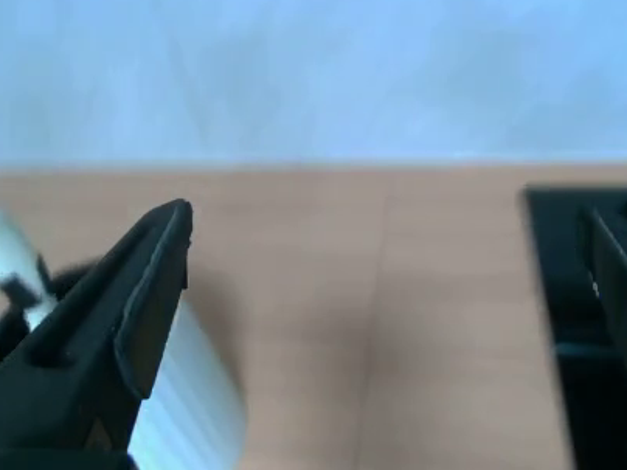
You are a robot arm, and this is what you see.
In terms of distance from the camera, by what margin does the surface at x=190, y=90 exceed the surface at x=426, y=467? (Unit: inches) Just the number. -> 12.1
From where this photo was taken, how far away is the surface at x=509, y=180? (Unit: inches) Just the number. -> 29.7
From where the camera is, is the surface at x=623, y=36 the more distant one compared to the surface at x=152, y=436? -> Yes
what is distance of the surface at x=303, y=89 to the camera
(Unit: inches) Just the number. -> 29.9
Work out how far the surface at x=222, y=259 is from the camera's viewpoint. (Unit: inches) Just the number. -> 29.9
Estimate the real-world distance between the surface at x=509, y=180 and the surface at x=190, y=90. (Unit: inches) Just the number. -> 20.0
